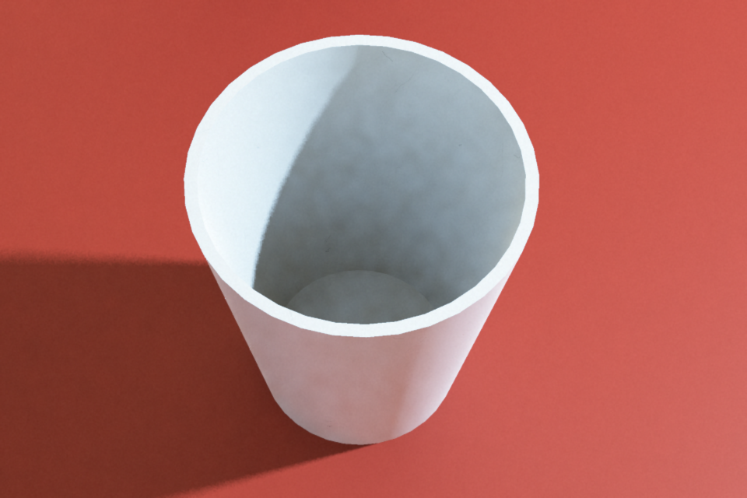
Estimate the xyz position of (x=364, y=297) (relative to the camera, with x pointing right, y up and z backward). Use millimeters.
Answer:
(-3, -15, -399)

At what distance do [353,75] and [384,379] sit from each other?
7.7 cm

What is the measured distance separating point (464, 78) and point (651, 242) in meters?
0.12

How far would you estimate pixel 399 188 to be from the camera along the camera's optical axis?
0.37 metres

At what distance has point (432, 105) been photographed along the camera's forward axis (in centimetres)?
33.7

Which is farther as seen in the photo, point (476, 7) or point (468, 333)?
point (476, 7)

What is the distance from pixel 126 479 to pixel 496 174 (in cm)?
13.8

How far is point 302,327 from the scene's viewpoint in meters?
0.29

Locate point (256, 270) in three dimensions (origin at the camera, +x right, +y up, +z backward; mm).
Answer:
(-32, -6, -367)

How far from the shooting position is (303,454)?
37.9 centimetres

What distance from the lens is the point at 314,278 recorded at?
0.40m

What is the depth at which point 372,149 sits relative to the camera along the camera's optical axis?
0.36 m

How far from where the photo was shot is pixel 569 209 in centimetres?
42.0

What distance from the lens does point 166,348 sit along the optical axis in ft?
1.29

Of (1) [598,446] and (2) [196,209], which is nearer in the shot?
(2) [196,209]

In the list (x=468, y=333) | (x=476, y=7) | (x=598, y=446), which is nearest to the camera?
(x=468, y=333)

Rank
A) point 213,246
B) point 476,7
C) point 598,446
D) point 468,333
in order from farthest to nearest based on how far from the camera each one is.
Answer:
point 476,7 → point 598,446 → point 468,333 → point 213,246

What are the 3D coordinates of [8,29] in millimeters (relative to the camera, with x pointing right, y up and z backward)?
(-124, 74, -450)

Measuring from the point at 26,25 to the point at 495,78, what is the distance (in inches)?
6.31

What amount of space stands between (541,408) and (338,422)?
0.06 meters

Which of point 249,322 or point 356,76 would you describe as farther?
point 356,76

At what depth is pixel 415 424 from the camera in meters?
0.38

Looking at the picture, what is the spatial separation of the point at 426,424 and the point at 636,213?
9.8cm
